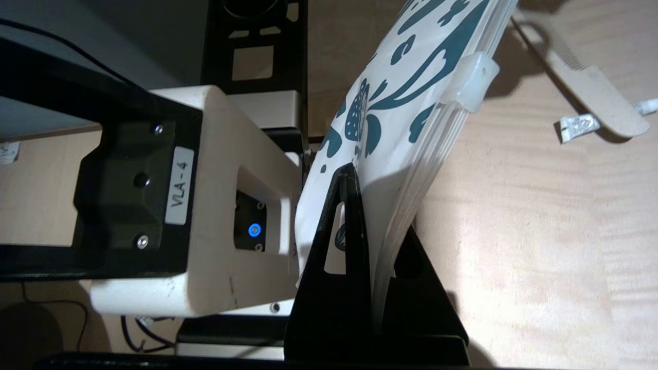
Point to a zip slider, then give the depth in m.

(475, 82), 0.068 meters

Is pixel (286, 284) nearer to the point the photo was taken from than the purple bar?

This photo doesn't show any purple bar.

